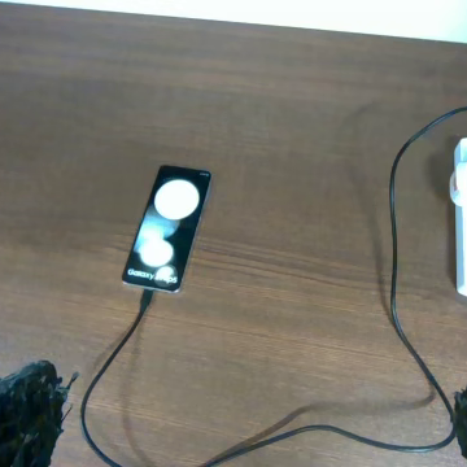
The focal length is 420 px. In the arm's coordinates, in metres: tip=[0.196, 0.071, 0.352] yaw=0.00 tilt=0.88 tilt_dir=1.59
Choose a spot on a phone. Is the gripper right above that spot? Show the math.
Phone: at (162, 244)
Spot straight below the gripper: (274, 425)
Gap right in the image ≈ -0.135 m
Gap up in the image ≈ 0.198 m
Image right, in the arm's axes = (cos(yaw), sin(yaw)) = (cos(0.00), sin(0.00)) = (1.000, 0.000)
Image up, in the arm's axes = (-sin(yaw), cos(yaw)) = (0.000, 1.000)
Move = gap right · image right + gap up · image up = -0.135 · (1.000, 0.000) + 0.198 · (0.000, 1.000) = (-0.135, 0.198) m
Goal = tip + move = (0.196, 0.071) + (-0.135, 0.198) = (0.061, 0.269) m
Distance to move = √((-0.135)² + 0.198²) = 0.240 m
Lined up (within 0.02 m)? 0.240 ≥ 0.02, so no
